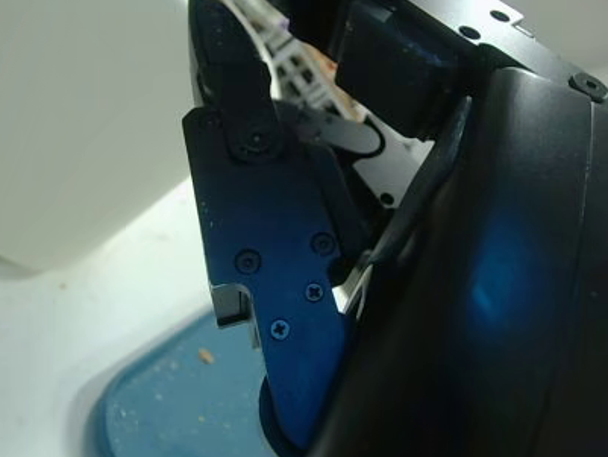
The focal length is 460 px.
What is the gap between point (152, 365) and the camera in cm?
26.5

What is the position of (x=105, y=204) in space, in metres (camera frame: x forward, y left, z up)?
(0.256, 0.104, 0.014)

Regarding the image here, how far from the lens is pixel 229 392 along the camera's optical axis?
302 mm

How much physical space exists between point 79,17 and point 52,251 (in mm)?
128

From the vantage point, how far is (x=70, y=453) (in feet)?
0.702

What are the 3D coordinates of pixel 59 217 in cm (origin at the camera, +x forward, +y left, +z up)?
(25.3, 12.5, 0.6)

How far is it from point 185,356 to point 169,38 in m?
0.182

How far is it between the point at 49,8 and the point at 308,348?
18.2 cm

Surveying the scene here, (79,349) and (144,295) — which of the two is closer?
(79,349)

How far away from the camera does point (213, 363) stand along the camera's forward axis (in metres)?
0.305

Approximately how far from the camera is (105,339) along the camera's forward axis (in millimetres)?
259

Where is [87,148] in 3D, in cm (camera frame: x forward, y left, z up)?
(22.7, 10.2, 3.9)

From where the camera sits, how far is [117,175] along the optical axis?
0.796 feet

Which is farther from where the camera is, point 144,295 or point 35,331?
point 144,295

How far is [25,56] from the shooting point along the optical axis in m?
0.193

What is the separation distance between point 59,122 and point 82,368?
11.7 centimetres

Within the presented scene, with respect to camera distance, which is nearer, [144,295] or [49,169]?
[49,169]

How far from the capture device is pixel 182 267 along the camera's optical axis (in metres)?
0.339

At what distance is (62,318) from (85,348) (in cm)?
1.9

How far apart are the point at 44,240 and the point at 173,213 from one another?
0.381 feet

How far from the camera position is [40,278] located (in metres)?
0.247
